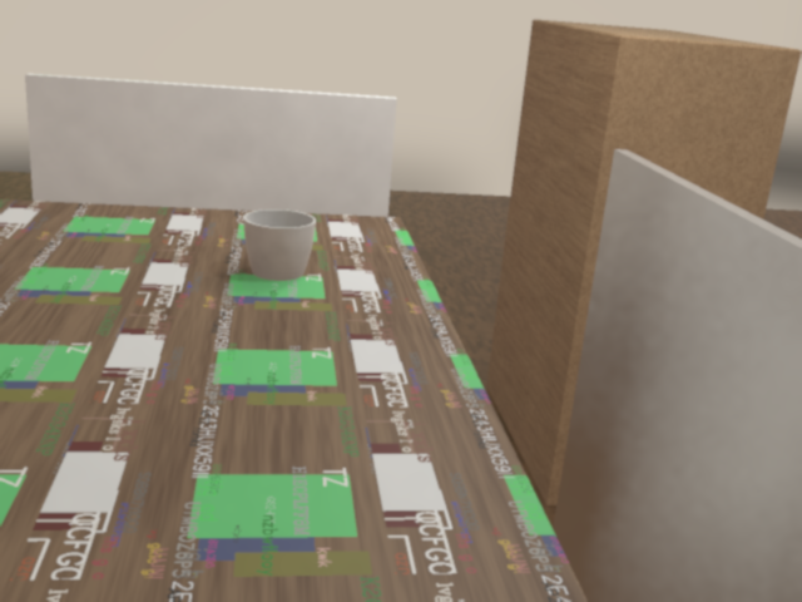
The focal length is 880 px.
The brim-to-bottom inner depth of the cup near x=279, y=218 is 62 mm.
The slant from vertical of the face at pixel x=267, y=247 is 8 degrees.
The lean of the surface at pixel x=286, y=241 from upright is 5 degrees.
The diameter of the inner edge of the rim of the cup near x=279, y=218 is 79 mm.
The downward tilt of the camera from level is 20 degrees.
